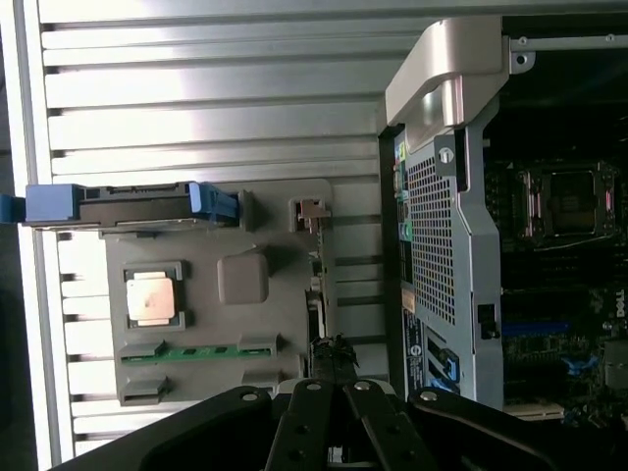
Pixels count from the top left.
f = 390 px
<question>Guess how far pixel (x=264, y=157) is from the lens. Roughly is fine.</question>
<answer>roughly 15 inches</answer>
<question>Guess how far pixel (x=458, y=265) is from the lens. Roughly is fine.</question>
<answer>roughly 9 inches</answer>
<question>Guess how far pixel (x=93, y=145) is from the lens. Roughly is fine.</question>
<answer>roughly 15 inches</answer>
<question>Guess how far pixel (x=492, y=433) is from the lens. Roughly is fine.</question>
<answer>roughly 3 inches</answer>
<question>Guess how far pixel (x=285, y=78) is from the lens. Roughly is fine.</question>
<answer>roughly 15 inches</answer>
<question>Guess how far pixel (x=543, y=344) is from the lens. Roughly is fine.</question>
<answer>roughly 15 inches</answer>
